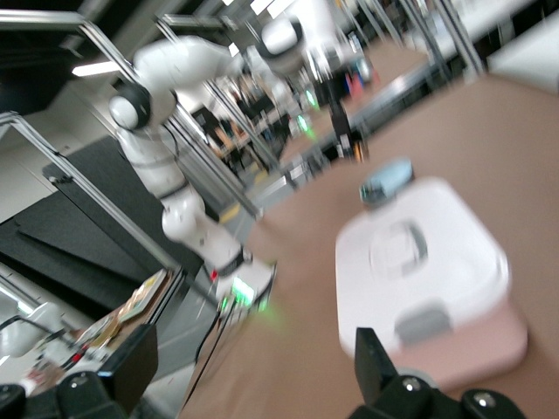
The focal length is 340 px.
Question: How far from the camera would you say pixel [384, 145] is?
(1) 135.0 cm
(2) 283.7 cm
Answer: (1) 135.0 cm

Question: Which is further off, pixel [429, 305] or pixel [307, 375]?
(1) pixel [429, 305]
(2) pixel [307, 375]
Answer: (2) pixel [307, 375]

Question: Depth estimate for pixel [387, 376], please.
(1) 23.3 cm
(2) 11.3 cm
Answer: (2) 11.3 cm

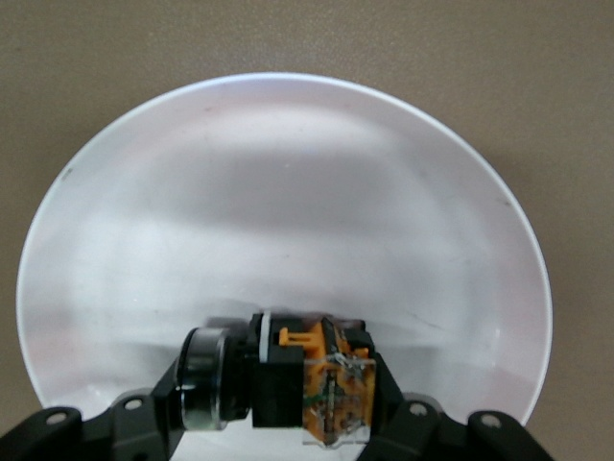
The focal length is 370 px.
Question: How far from the camera would you say pixel [32, 319] is?
(1) 26.6 cm
(2) 6.3 cm
(3) 12.9 cm
Answer: (3) 12.9 cm

Question: Which is further off, pixel [152, 367] or pixel [434, 136]?
(1) pixel [152, 367]
(2) pixel [434, 136]
Answer: (1) pixel [152, 367]

Question: Depth estimate for pixel [349, 71], please.
(1) 25.9 cm
(2) 54.1 cm
(3) 12.4 cm
Answer: (3) 12.4 cm

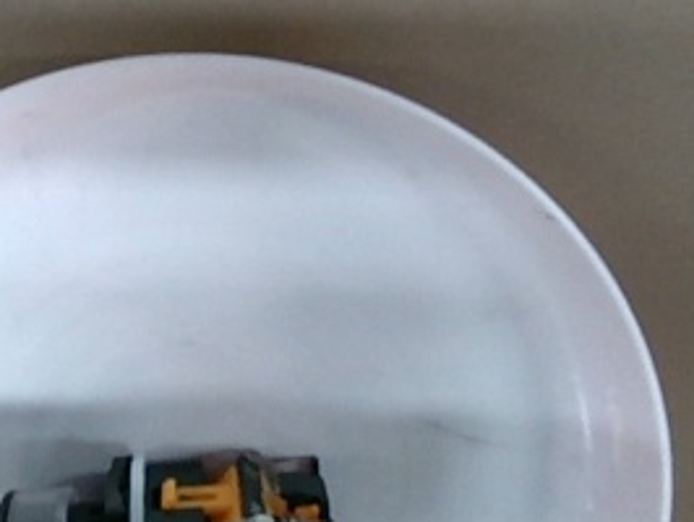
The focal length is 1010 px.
Question: How far from the camera would you say pixel [510, 56] is?
(1) 9.3 cm
(2) 42.0 cm
(3) 19.8 cm
Answer: (3) 19.8 cm

Question: Depth estimate for pixel [139, 458], please.
(1) 21.0 cm
(2) 14.4 cm
Answer: (1) 21.0 cm

